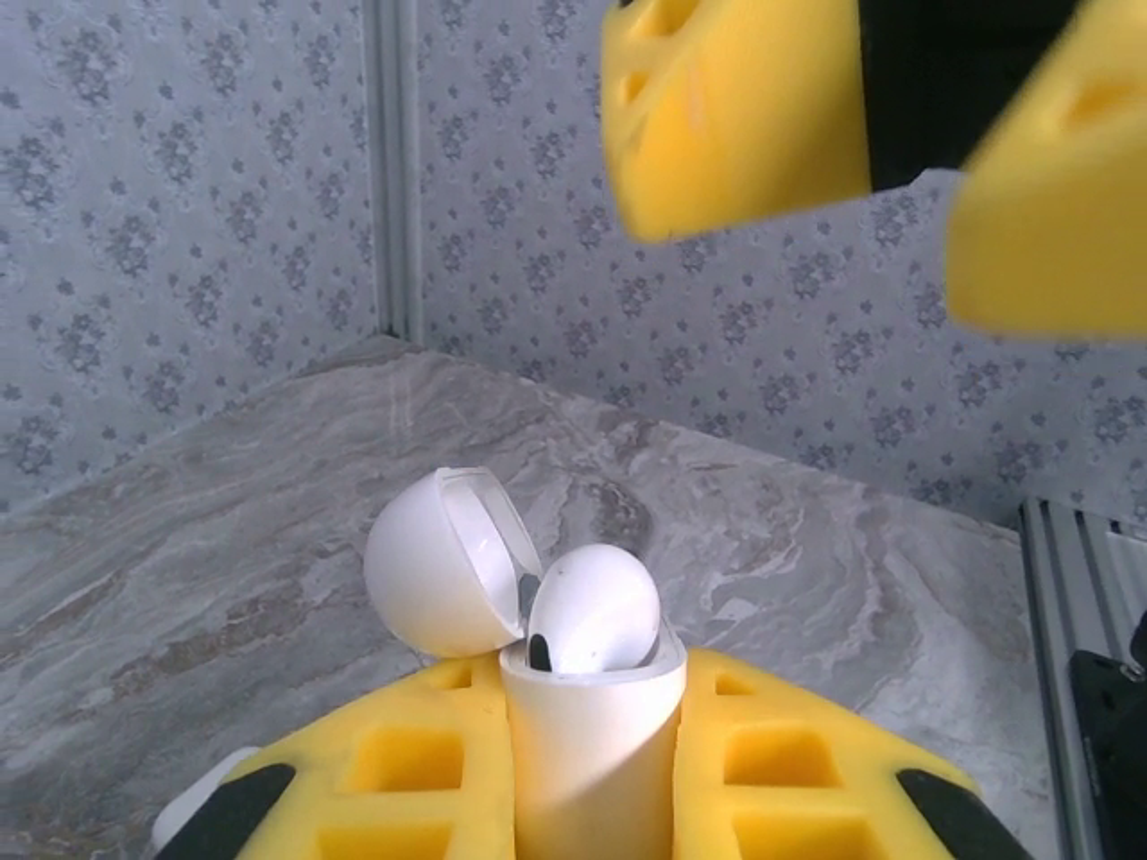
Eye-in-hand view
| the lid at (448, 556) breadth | 2.0 centimeters |
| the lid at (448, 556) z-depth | 7.3 centimeters |
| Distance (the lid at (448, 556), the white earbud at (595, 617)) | 1.7 centimeters |
